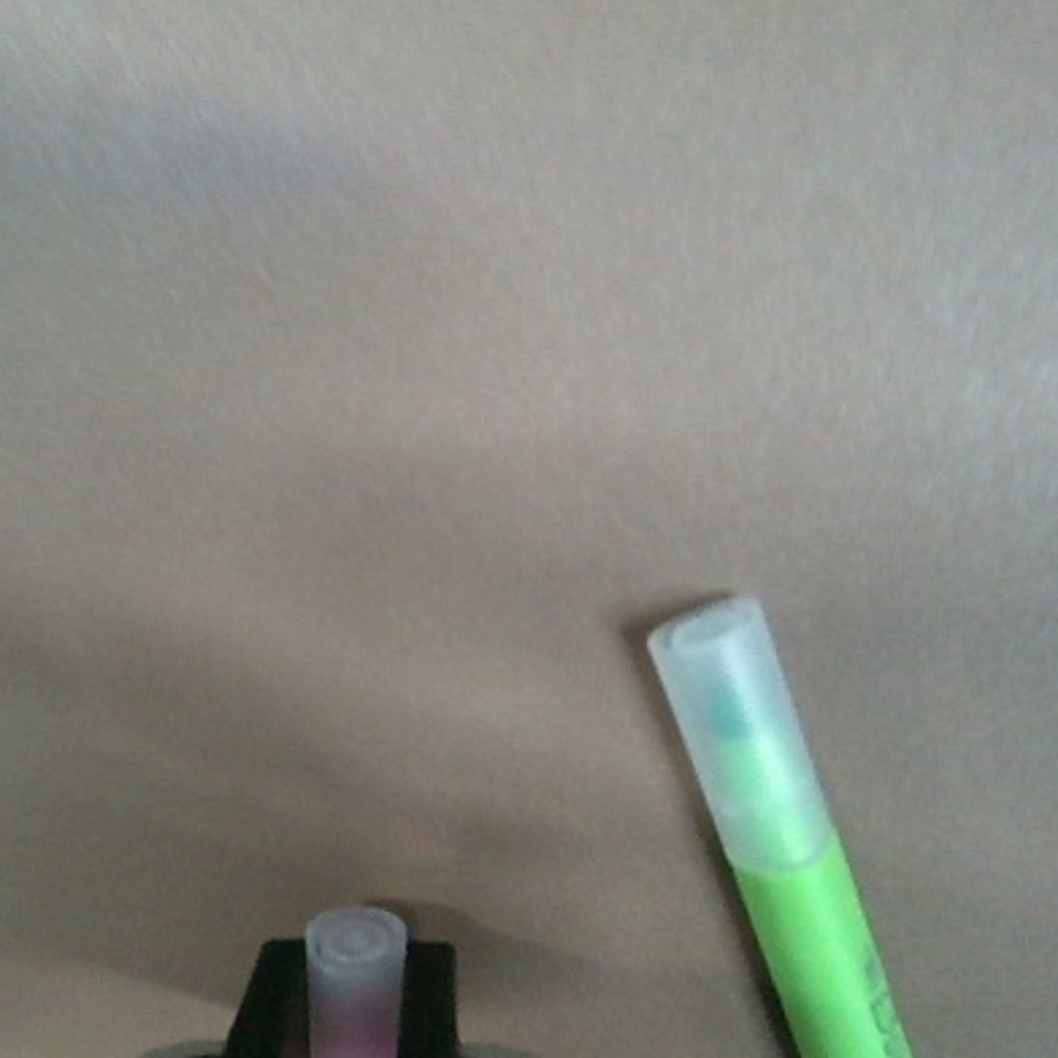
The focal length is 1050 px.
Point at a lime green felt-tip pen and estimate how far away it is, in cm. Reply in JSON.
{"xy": [799, 926], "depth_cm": 15.5}
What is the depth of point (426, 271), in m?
0.135
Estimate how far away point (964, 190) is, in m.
0.128
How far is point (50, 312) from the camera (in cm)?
14.0
